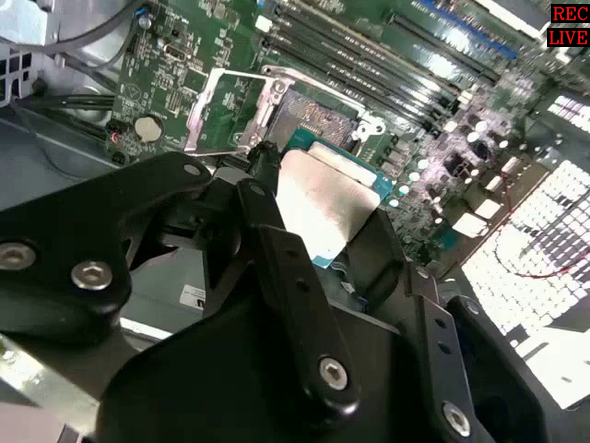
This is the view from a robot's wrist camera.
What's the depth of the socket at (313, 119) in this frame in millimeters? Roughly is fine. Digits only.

306

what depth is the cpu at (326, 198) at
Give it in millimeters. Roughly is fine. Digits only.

148

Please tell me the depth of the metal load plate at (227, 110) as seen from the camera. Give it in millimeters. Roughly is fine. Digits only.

305

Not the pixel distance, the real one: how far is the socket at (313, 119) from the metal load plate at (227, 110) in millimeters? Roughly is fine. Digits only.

73

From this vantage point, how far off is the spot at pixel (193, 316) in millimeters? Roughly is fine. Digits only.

255

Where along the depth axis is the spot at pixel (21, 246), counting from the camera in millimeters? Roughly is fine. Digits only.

62

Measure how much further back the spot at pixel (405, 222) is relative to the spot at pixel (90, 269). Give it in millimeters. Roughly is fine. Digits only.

299

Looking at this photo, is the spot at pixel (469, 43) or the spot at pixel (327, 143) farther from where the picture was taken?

spot at pixel (469, 43)

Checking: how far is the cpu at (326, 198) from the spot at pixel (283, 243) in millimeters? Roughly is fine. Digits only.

60

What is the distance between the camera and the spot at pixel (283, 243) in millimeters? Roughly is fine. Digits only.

91

